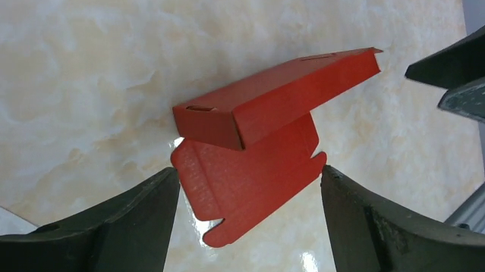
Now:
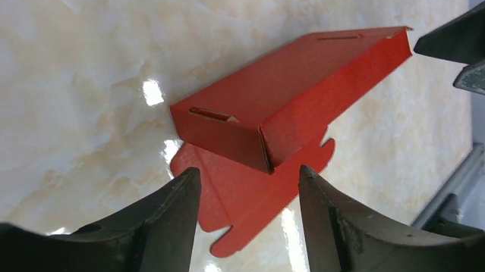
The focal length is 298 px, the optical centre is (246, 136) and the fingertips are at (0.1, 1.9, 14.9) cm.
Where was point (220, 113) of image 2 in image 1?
[207, 106]
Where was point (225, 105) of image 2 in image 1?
[212, 102]
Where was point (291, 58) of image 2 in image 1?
[277, 74]
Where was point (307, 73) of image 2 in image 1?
[284, 81]
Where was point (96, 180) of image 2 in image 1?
[109, 162]
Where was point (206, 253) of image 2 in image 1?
[199, 240]
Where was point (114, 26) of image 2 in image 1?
[132, 45]
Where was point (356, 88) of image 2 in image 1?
[323, 92]
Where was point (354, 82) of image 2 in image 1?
[321, 87]
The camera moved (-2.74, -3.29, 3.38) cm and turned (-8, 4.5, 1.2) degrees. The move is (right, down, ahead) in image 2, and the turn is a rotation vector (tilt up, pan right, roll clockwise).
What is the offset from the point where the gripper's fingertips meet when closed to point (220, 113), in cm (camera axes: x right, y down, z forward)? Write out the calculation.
In image 1: (207, 106)
Lens distortion: small
Without the rotation = (207, 106) rotated by (8, -4.5, -1.2) degrees = (181, 63)
Parallax in y = 63 - 113 = -50 px
Pixels from centre = 63 - 136 = -73 px
Depth = (focal length * move down - pixels from centre * move ahead) / parallax = (298 * (-3.29) - (-73) * 3.38) / (-50) = (-980.42 - (-246.74)) / (-50) = -733.68 / (-50) = 14.7 cm
Right of the camera = (x - centre x) * depth / focal length = (220 - 246) * 14.7 / 298 = -1.3 cm
Down from the camera = (y - centre y) * depth / focal length = (113 - 136) * 14.7 / 298 = -1.1 cm
From the fingertips = (right, down, depth) - fingertips = (-1.3, -1.1, 14.7) - (0.1, 1.9, 14.9) = (-1.4, -3.0, -0.2) cm
Is that point where the fingertips would close? no
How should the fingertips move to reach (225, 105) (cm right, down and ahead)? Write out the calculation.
In image 1: (212, 102)
Lens distortion: small
Without the rotation = (212, 102) rotated by (8, -4.5, -1.2) degrees = (186, 59)
Parallax in y = 59 - 105 = -46 px
Pixels from centre = 59 - 136 = -77 px
Depth = (focal length * move down - pixels from centre * move ahead) / parallax = (298 * (-3.29) - (-77) * 3.38) / (-46) = (-980.42 - (-260.26)) / (-46) = -720.16 / (-46) = 15.7 cm
Right of the camera = (x - centre x) * depth / focal length = (225 - 246) * 15.7 / 298 = -1.1 cm
Down from the camera = (y - centre y) * depth / focal length = (105 - 136) * 15.7 / 298 = -1.6 cm
From the fingertips = (right, down, depth) - fingertips = (-1.1, -1.6, 15.7) - (0.1, 1.9, 14.9) = (-1.2, -3.5, 0.8) cm
Is that point where the fingertips would close? no
